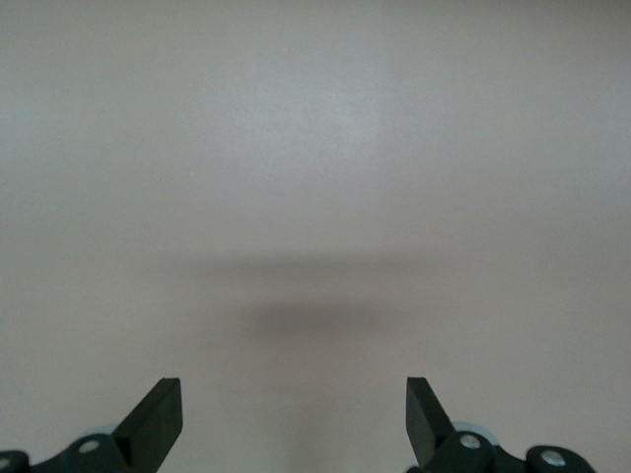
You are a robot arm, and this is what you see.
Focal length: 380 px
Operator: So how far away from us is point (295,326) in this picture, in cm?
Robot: ~59.7 centimetres
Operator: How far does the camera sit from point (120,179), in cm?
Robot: ~56.3 centimetres
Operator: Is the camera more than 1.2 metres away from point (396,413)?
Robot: no
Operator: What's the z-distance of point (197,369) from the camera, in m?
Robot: ~0.608 metres
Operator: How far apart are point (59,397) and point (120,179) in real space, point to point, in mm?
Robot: ~373 millimetres
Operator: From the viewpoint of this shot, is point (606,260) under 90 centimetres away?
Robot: yes
